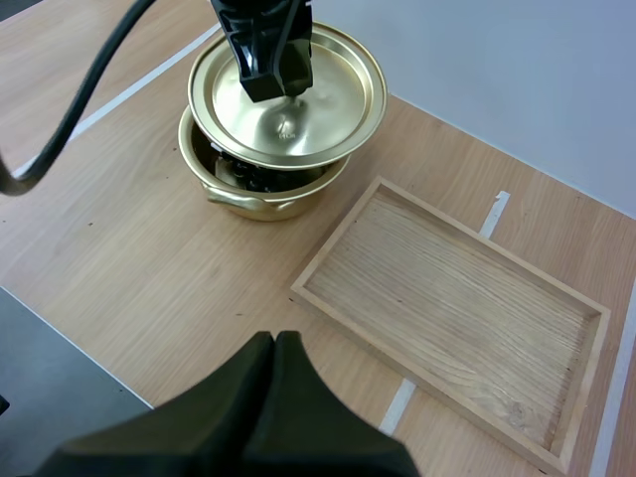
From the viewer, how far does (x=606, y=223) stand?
1.442 feet

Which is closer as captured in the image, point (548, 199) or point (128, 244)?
point (128, 244)

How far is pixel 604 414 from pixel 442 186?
26.6 cm

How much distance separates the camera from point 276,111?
0.321 meters

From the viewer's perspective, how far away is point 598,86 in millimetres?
369

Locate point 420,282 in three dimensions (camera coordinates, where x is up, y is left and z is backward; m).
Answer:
(-0.040, -0.097, -0.376)

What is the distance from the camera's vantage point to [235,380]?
8.1cm

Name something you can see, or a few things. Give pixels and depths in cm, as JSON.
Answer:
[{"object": "lid", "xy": [328, 94], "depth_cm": 33.5}, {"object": "pot", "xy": [260, 199], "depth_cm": 31.7}]

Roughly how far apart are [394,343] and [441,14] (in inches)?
13.30

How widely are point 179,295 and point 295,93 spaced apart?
208mm

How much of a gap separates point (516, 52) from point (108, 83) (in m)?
0.468

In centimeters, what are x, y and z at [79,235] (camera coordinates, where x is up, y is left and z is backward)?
(0.6, 23.7, -37.6)

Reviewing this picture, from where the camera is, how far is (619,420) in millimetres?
338

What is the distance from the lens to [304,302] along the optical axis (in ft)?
1.158

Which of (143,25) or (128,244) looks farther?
(143,25)

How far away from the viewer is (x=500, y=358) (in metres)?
0.348

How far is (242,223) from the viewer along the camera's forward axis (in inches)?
15.73

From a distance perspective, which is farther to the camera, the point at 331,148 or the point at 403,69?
the point at 403,69
